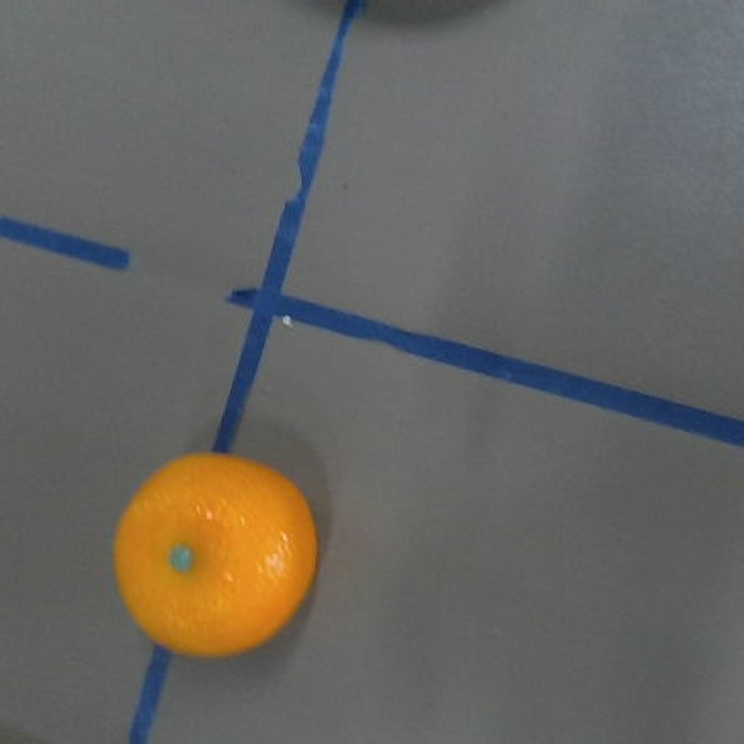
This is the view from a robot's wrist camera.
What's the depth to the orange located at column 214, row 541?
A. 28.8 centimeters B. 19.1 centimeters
A
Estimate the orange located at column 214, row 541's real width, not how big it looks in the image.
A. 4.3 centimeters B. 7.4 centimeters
B
